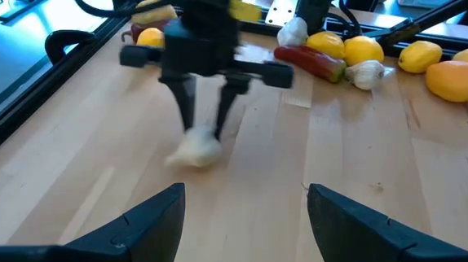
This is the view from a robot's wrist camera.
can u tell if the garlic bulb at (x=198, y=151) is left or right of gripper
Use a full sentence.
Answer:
To grasp the garlic bulb at (x=198, y=151), the jaws have to slide left.
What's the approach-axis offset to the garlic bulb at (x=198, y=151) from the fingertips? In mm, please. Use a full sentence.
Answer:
Only counting the approach direction, the garlic bulb at (x=198, y=151) is forward of the fingertip plane by 188 mm.
